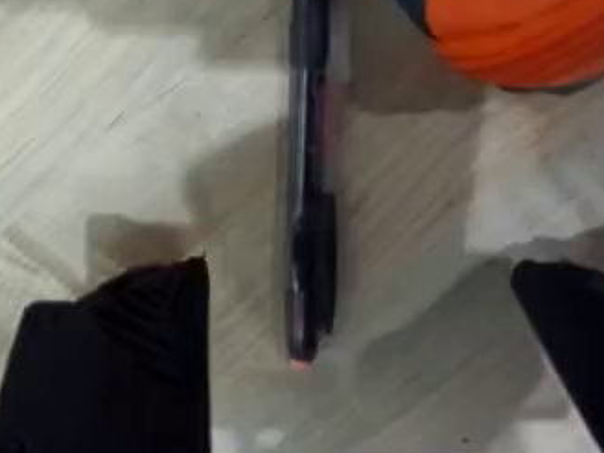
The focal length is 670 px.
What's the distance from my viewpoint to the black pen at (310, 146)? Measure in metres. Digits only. 0.209
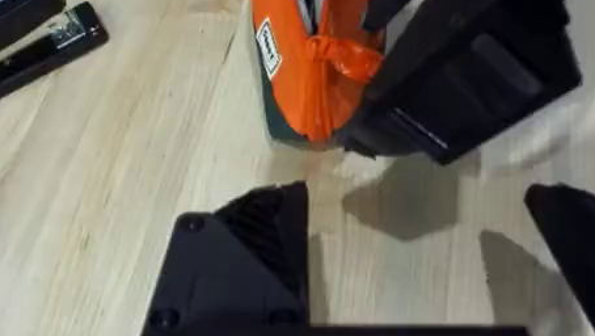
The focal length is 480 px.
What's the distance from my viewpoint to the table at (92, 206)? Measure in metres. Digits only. 0.339
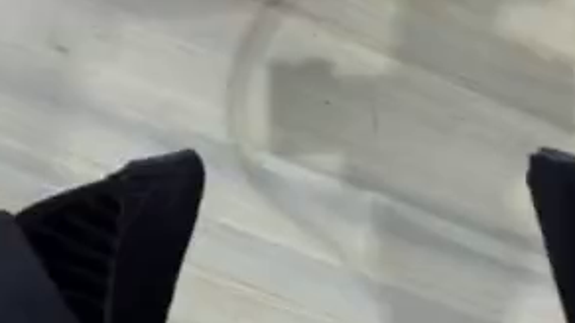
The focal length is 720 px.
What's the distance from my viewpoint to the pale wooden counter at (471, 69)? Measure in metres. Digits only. 0.458
